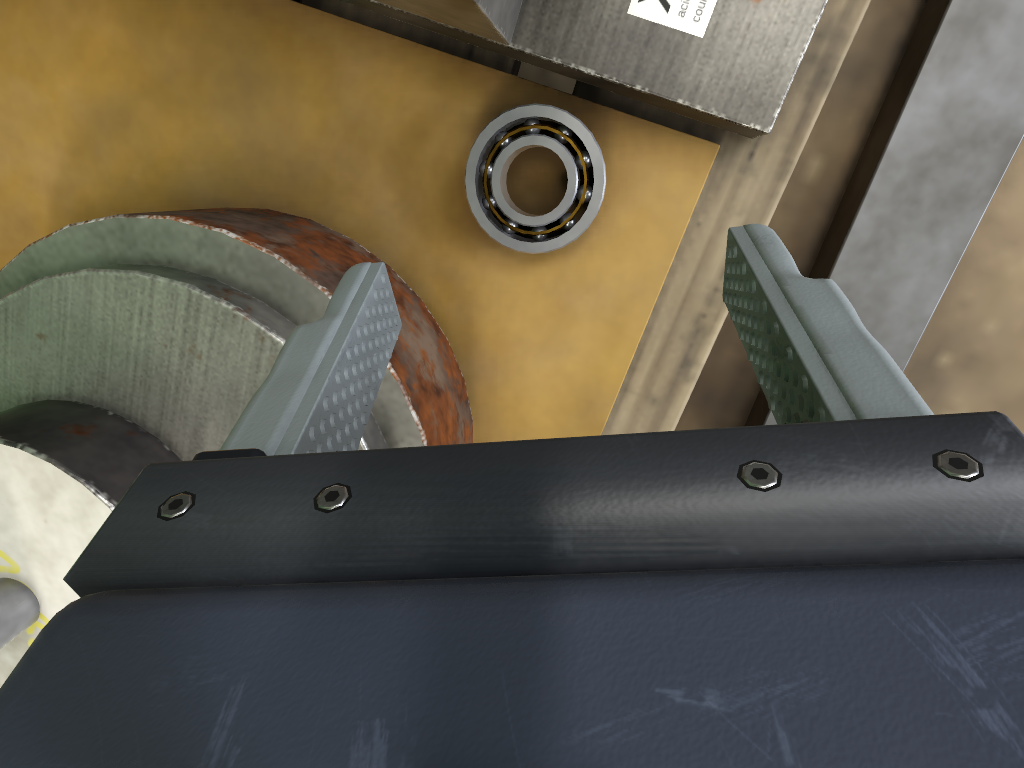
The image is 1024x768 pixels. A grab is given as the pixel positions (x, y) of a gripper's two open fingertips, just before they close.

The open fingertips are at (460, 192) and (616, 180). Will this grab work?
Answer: Yes

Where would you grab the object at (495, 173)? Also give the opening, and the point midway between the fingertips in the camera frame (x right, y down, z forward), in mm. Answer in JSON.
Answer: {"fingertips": [[533, 266], [540, 85]], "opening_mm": 90, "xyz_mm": [13, -107, 324]}

